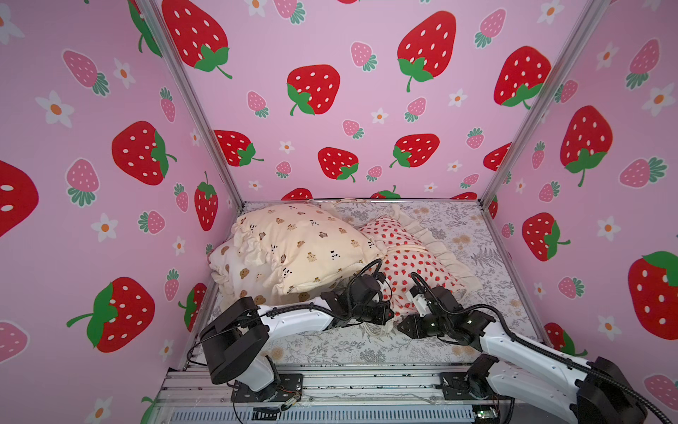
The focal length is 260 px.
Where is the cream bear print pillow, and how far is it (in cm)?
(299, 248), 79.5 cm
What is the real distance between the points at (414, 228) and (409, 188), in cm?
22.0
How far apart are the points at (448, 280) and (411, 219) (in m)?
0.339
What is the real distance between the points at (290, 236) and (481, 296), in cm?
71.5
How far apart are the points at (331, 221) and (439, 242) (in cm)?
48.0
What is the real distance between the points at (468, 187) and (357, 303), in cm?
88.8
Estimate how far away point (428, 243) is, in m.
1.077
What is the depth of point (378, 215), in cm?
119.5
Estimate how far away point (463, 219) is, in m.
1.187
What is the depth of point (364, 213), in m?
1.202
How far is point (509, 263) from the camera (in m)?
1.088
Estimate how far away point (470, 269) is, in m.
1.005
